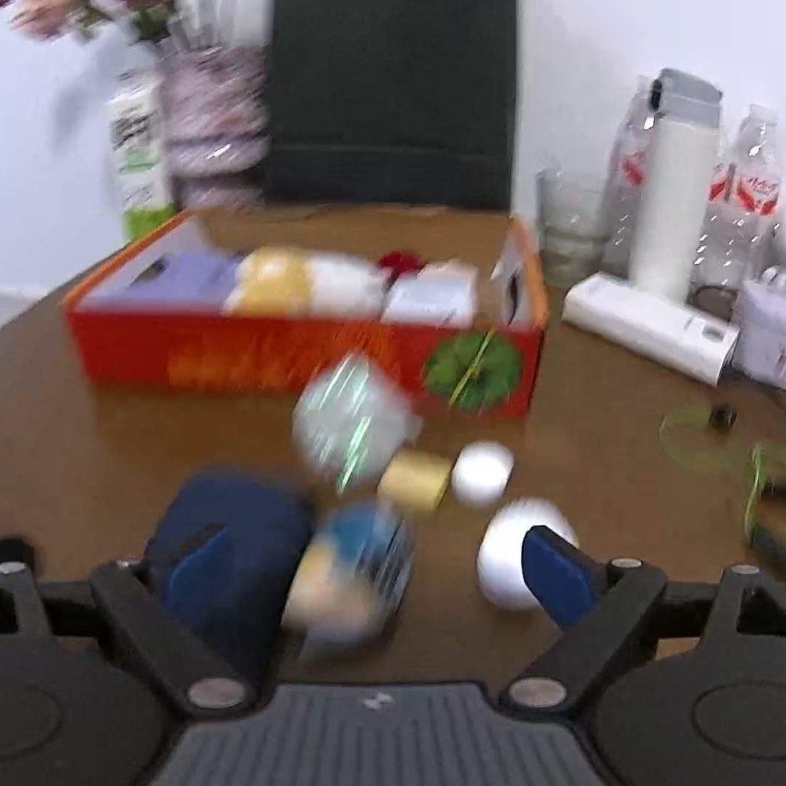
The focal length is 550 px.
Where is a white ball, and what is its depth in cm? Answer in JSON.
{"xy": [481, 472], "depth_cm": 28.7}
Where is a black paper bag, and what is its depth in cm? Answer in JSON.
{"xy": [390, 87], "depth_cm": 45.6}
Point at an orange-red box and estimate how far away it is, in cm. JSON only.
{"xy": [304, 351], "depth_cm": 32.7}
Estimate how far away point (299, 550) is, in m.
0.233
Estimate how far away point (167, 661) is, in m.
0.060
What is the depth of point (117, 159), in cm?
57.9
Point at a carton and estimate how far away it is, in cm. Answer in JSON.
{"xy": [136, 161], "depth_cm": 58.0}
